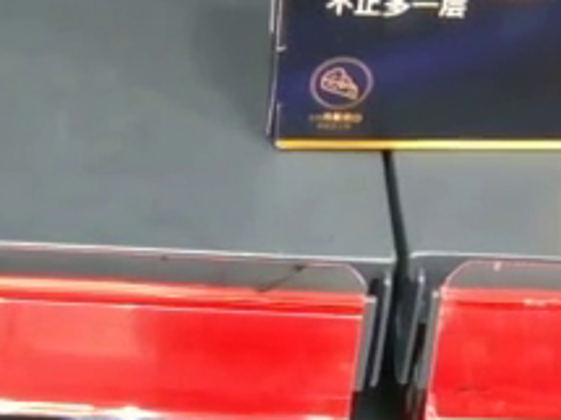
Report the depth value at point <366, 186>. In meters, please. Number only.
0.245
How far apart are the red edge strip located at <157, 335> and point <251, 369> in real space, point to point, in meters? Number only.
0.027
What's the distance to the red edge strip located at <157, 335> from the camera position, in meters? Number only.
0.220
What's the camera depth reading for point <40, 118>, in meters? Number only.
0.257
